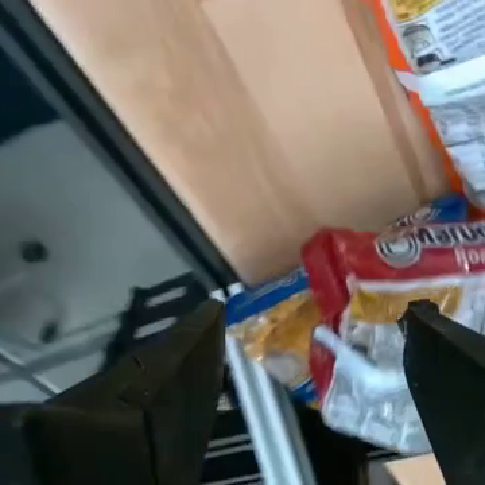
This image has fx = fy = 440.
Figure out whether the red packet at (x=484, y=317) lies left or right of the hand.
right
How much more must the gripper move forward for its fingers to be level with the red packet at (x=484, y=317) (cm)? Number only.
4.4
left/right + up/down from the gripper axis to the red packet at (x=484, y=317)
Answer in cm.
6.8 to the right, 2.4 down
